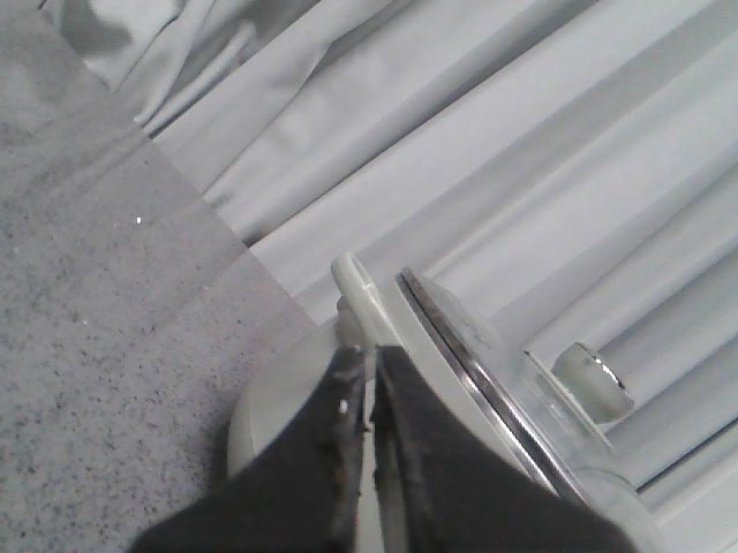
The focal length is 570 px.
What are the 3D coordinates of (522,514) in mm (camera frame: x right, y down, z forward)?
(17, 28, 62)

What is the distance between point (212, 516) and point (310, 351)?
0.808ft

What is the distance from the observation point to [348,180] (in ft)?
2.238

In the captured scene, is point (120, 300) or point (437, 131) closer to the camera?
point (120, 300)

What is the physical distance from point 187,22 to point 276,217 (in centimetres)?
23.3

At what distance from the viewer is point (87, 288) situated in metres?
0.321

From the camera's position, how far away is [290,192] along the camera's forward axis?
67.3cm

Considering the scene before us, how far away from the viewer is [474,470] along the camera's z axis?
0.070 m

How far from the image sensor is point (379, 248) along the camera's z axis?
2.280 feet

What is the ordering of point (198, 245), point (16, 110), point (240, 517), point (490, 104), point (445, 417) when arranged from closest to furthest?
1. point (240, 517)
2. point (445, 417)
3. point (16, 110)
4. point (198, 245)
5. point (490, 104)

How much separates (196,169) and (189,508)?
2.077ft

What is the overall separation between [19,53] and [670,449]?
92.2cm

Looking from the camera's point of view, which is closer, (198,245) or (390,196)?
(198,245)

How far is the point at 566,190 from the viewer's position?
0.719 m

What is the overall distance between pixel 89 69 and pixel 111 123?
0.101 meters

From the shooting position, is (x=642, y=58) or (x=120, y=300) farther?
(x=642, y=58)

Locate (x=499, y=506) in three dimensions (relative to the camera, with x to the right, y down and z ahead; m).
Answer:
(0.014, 0.028, 0.063)

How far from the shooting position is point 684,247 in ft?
2.480

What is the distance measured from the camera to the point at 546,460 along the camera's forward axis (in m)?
0.227

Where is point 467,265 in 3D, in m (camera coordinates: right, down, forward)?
(0.125, 0.016, 0.726)

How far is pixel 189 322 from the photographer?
407mm

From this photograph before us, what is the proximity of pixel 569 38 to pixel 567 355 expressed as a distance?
1.535ft

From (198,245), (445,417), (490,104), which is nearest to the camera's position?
(445,417)
